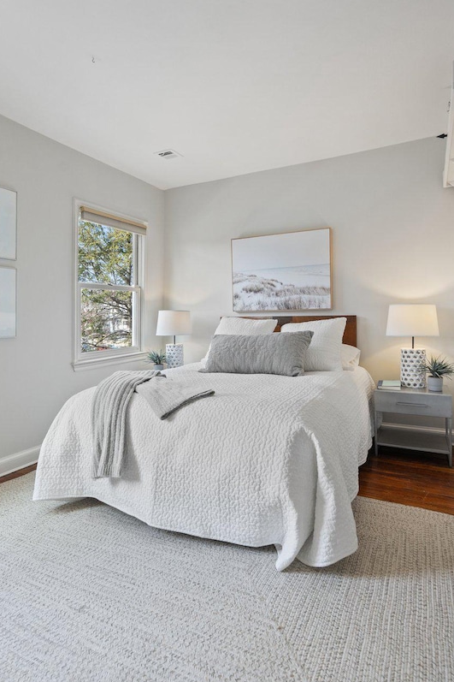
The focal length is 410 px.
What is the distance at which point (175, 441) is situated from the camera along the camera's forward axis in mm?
2007

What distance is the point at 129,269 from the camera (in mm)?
4347

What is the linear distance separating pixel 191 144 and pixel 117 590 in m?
3.21

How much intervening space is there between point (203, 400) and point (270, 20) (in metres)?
1.93

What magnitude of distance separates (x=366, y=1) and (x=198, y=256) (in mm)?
2889

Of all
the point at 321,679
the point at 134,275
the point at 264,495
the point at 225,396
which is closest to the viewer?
the point at 321,679

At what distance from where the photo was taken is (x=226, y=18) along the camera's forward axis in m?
2.01

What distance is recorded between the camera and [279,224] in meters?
4.12

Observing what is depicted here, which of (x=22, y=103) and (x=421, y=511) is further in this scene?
(x=22, y=103)

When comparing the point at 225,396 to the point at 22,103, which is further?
the point at 22,103

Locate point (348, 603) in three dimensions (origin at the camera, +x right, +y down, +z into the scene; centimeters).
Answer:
(45, 98, 157)

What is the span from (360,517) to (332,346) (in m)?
1.38

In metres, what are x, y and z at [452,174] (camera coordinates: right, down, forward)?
(1.69, -1.24, 3.11)

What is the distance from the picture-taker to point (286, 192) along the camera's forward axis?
13.4ft

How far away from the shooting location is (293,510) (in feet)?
5.61

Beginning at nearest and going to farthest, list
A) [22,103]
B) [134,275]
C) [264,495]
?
1. [264,495]
2. [22,103]
3. [134,275]

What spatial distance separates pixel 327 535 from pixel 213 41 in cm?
246

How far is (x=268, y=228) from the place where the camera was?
4.18 m

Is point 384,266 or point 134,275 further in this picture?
point 134,275

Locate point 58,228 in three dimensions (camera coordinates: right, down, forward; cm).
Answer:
(-140, -94, 339)

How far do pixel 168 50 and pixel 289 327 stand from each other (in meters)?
2.25

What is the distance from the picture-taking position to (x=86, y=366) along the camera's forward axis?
3725mm

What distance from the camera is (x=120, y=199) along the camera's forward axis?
13.4ft
